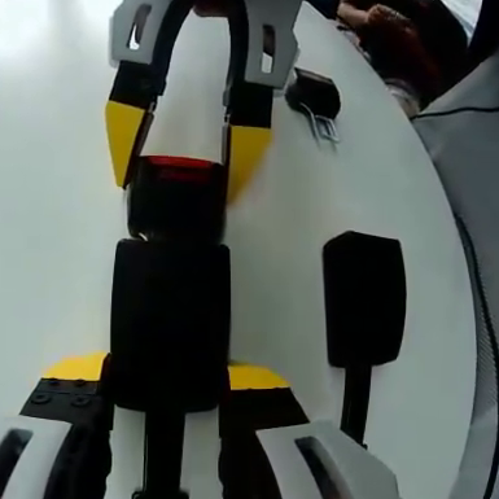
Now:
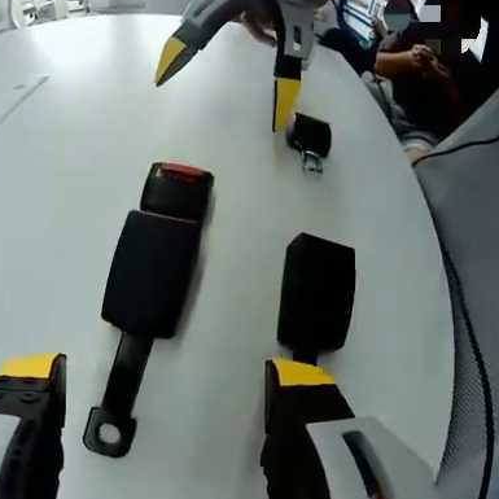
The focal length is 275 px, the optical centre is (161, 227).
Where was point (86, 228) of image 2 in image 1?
[60, 262]
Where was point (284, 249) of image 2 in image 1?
[320, 248]
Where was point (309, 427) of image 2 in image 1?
on the gripper
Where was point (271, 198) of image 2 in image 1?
[290, 180]
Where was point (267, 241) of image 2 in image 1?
[298, 239]
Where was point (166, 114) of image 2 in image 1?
hidden
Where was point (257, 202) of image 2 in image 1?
[275, 188]
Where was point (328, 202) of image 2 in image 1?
[349, 176]
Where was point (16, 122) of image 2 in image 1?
out of view
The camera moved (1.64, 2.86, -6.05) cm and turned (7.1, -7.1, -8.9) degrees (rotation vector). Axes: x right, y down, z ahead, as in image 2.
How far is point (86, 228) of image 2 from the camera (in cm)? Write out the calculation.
In image 1: (60, 262)
Lens distortion: too large to triangulate
Depth by eye ≈ 20.5 cm
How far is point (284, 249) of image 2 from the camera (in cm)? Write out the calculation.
In image 1: (320, 248)
Lens distortion: too large to triangulate
Depth by eye ≈ 19.4 cm
